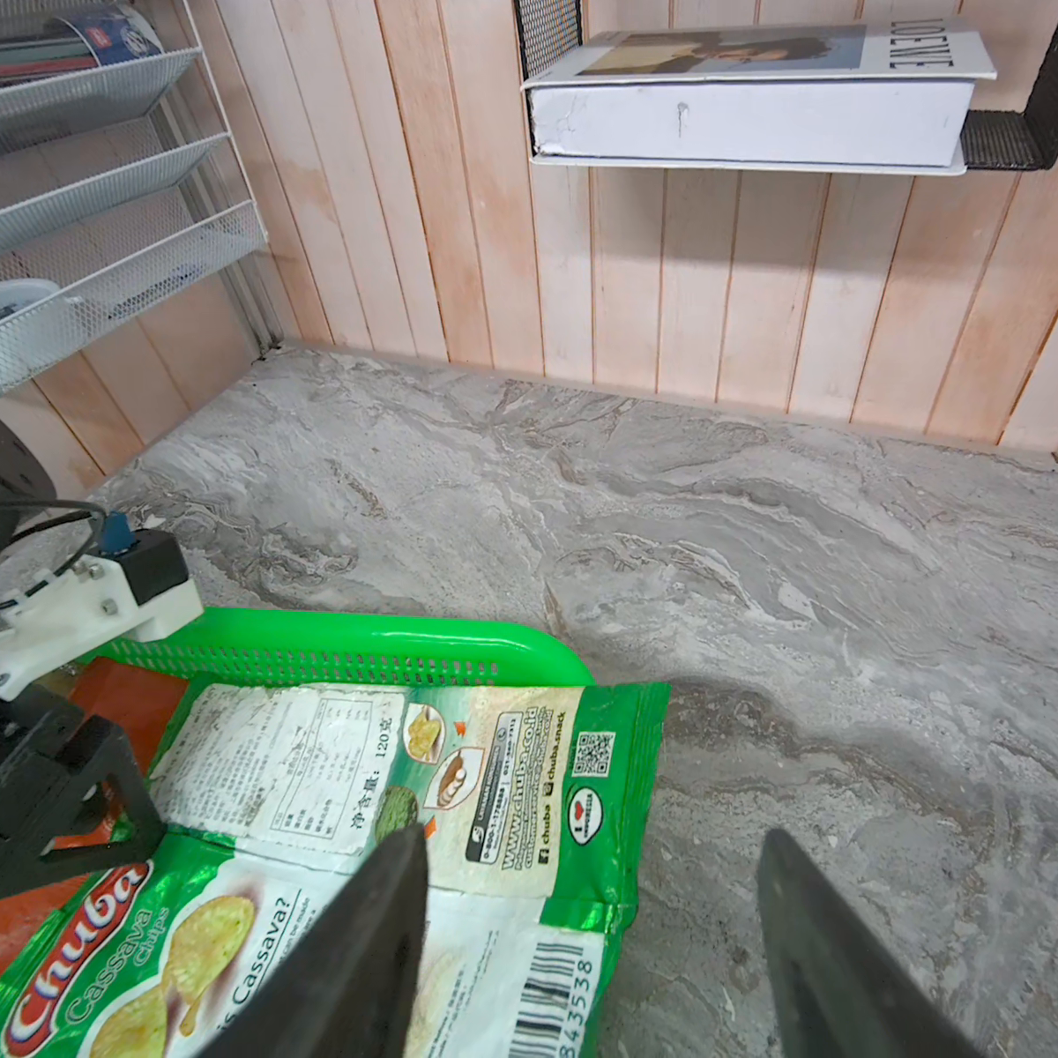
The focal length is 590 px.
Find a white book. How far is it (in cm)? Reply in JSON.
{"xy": [757, 97], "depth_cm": 34.8}
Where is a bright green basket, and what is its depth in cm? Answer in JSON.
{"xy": [269, 648], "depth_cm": 35.4}
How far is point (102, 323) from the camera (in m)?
0.537
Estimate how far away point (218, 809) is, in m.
0.326
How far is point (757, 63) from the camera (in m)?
0.369
